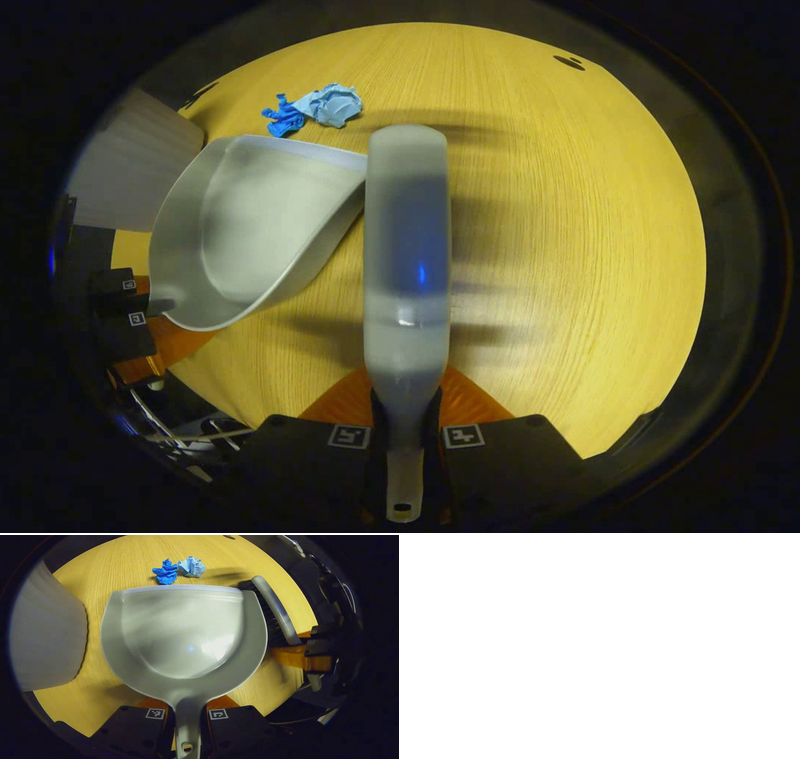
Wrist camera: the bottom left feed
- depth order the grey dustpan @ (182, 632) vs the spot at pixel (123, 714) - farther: The grey dustpan @ (182, 632).
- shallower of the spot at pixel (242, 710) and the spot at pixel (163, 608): The spot at pixel (242, 710).
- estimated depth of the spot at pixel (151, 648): 13.0 centimeters.
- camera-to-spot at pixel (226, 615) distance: 14.2 centimeters.
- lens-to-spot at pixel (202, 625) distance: 13.8 centimeters.
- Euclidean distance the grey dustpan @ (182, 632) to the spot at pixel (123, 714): 11.3 centimeters.
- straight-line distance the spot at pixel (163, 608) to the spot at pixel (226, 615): 7.8 centimeters.
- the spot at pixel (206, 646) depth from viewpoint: 13.8 centimeters.
